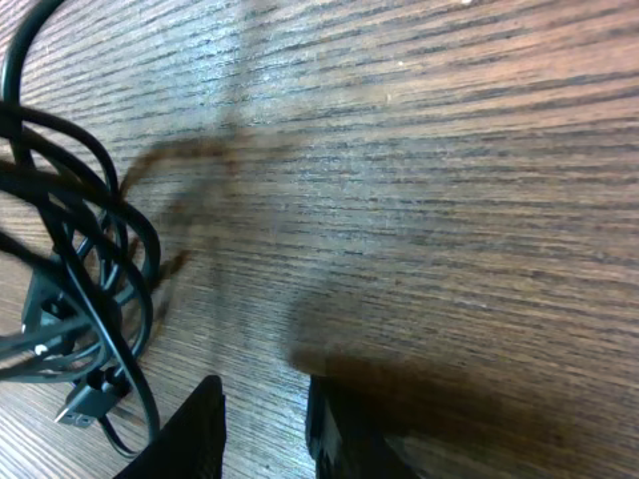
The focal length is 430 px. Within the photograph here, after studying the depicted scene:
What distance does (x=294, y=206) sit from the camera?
9.3 centimetres

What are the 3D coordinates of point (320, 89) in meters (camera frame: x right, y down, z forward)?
(0.000, -0.029, 0.085)

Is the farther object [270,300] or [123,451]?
[123,451]

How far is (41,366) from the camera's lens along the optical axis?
0.135 metres

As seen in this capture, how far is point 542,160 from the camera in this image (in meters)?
0.068

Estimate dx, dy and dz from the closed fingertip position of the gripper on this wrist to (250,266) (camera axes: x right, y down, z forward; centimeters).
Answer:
(-0.6, -2.8, 0.9)

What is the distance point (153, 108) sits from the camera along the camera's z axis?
11.1cm

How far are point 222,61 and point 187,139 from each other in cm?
2.2

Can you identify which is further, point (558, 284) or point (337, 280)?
point (337, 280)

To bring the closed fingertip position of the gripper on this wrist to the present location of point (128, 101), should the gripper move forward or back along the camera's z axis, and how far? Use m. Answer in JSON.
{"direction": "forward", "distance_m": 0.021}

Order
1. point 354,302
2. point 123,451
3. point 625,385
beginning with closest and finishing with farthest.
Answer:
point 625,385
point 354,302
point 123,451

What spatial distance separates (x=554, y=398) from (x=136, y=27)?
0.124 m

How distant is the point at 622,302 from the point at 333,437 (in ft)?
0.158

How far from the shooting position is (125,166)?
0.122 metres

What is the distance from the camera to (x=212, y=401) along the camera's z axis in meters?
0.078

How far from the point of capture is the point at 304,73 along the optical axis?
86 millimetres

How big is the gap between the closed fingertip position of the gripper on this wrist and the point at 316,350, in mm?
14

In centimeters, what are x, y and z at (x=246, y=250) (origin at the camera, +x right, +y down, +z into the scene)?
(-1.8, 0.3, 10.3)

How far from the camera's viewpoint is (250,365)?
4.31 inches

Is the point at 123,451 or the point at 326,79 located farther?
the point at 123,451

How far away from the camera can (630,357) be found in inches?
2.65

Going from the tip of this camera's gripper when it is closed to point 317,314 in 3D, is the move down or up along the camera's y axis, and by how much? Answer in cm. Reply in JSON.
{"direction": "up", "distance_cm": 1.8}

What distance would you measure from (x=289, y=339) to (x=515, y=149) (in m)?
0.061

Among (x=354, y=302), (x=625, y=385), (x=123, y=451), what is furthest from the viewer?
(x=123, y=451)

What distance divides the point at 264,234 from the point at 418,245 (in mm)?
36

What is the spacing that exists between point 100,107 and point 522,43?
4.38 inches

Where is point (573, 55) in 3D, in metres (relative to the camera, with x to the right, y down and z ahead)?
(0.035, -0.026, 0.064)
